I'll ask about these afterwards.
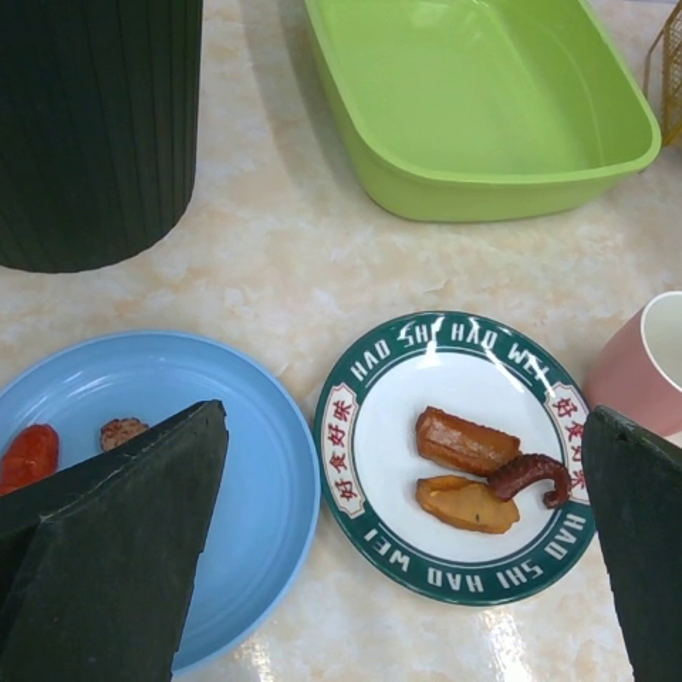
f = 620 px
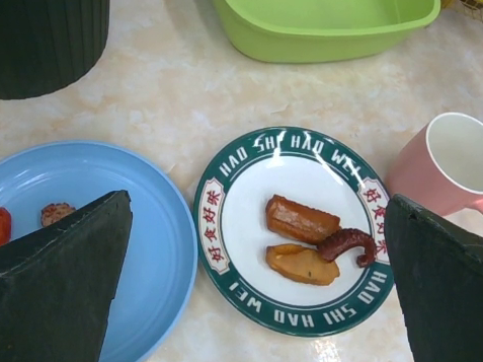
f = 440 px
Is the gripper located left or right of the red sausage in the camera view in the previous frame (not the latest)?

Left

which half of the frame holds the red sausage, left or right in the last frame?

Right

